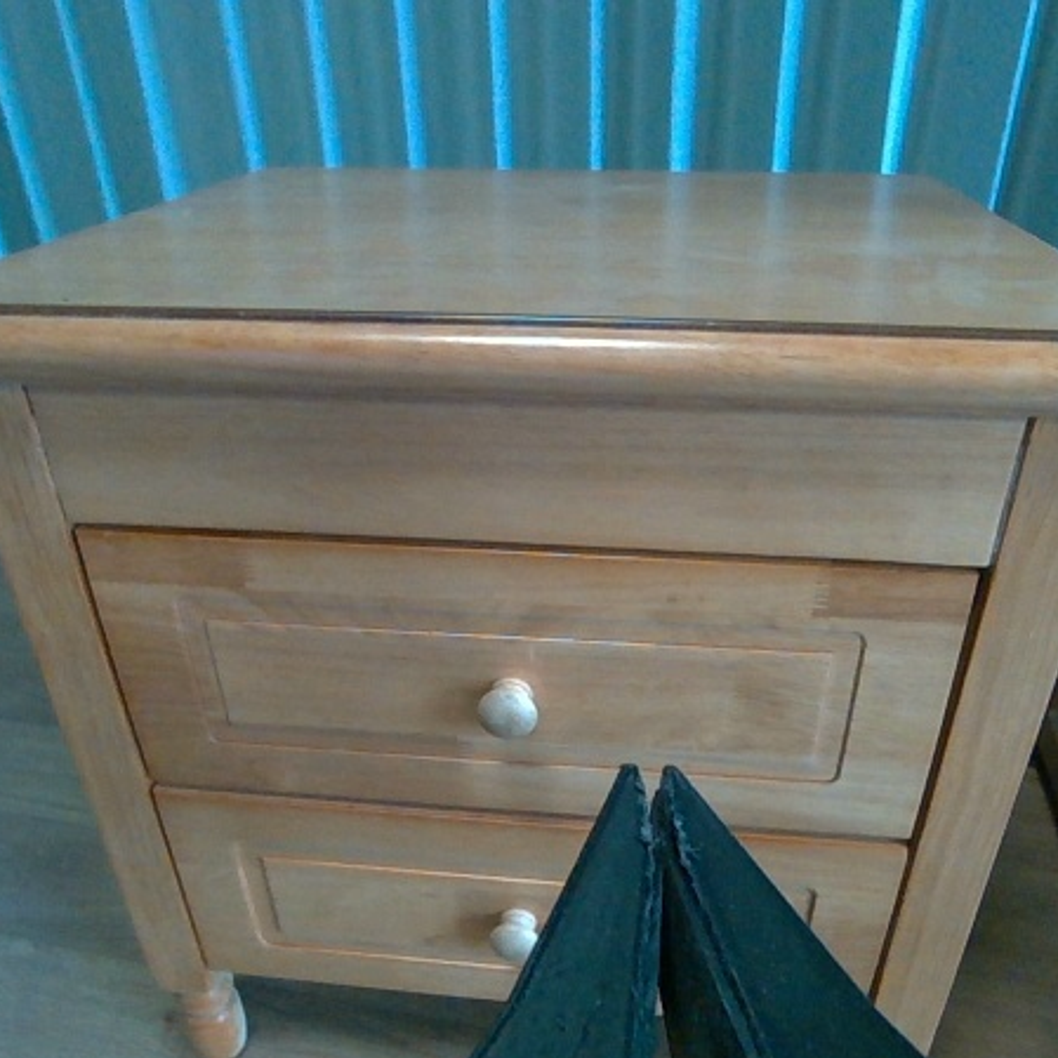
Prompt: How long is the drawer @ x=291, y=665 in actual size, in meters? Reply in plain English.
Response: I make the drawer @ x=291, y=665 about 0.362 m.

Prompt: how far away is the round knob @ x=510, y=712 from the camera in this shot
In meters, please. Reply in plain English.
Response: Close to 0.391 m.

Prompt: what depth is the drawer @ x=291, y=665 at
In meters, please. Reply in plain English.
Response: The drawer @ x=291, y=665 sits about 0.414 m away.

